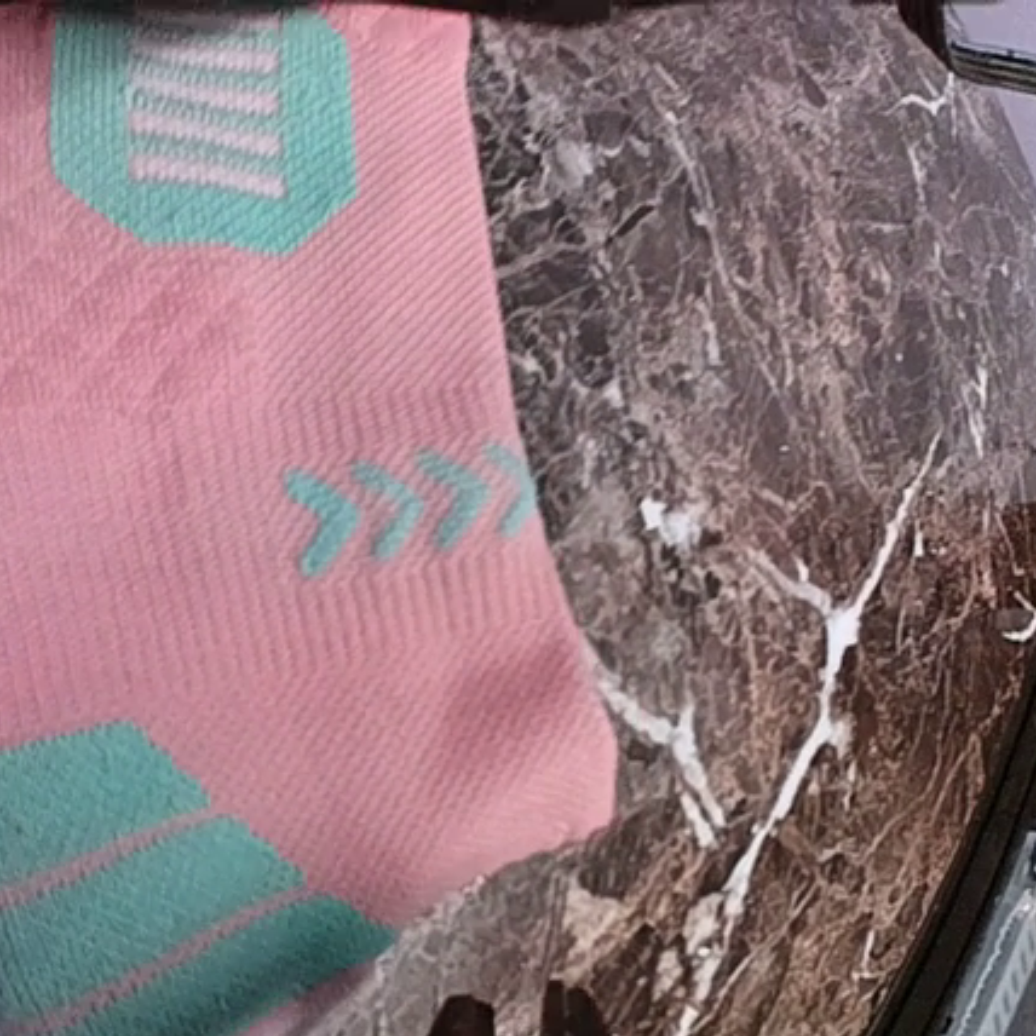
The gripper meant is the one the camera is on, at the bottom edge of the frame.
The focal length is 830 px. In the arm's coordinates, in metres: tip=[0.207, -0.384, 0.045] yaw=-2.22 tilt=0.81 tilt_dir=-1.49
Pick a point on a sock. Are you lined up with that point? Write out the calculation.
Sock: pixel (243, 652)
Spot straight below the gripper: (376, 946)
Gap right in the picture ≈ -0.026 m
Gap up in the picture ≈ 0.046 m
Picture right, in the arm's axes = (cos(yaw), sin(yaw)) = (cos(-2.22), sin(-2.22)) = (-0.605, -0.797)
Picture up, in the arm's axes = (-sin(yaw), cos(yaw)) = (0.797, -0.605)
Move = gap right × picture right + gap up × picture up = -0.026 × (-0.605, -0.797) + 0.046 × (0.797, -0.605) = (0.052, -0.007) m
Target = tip + move = (0.207, -0.384) + (0.052, -0.007) = (0.259, -0.391) m
Length of the move = √(0.052² + (-0.007)²) = 0.052 m
Lined up (within 0.02 m)? 0.052 ≥ 0.02, so no
